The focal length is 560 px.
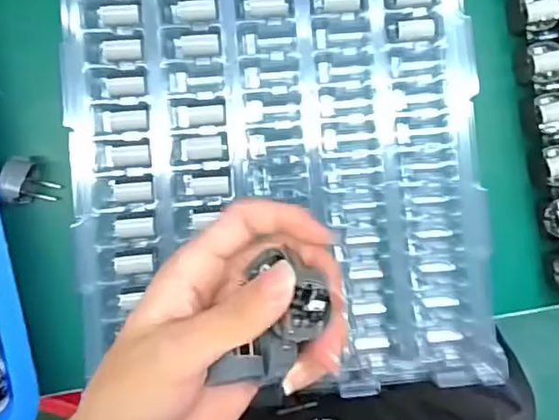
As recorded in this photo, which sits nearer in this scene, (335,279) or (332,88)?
(335,279)

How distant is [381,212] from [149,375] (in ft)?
0.524

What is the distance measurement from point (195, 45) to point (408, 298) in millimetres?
190

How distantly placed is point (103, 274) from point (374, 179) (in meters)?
0.163

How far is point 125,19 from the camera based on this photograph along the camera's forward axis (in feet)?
1.006

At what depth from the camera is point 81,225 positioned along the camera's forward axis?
12.65 inches

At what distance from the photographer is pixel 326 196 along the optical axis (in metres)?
0.326

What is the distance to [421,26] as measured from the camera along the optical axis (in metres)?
0.317

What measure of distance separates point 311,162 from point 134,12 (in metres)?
0.131

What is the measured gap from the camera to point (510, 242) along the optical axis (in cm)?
37.6

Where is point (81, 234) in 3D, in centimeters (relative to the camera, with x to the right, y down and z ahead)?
(-11.0, 1.2, 32.2)

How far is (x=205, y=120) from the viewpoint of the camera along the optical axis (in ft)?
1.049

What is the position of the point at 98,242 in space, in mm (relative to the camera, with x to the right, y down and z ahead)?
(-102, 17, 328)

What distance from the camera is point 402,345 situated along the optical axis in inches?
13.14

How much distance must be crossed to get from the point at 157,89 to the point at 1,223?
0.117m

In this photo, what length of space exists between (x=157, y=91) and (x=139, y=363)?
15.0 cm

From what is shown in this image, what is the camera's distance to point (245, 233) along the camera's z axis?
261 mm

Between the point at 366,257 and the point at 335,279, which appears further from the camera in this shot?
the point at 366,257

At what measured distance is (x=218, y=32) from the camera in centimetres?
31.0

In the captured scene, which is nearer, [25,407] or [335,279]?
[335,279]

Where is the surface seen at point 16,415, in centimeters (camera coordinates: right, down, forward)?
(-14.7, 11.3, 34.1)
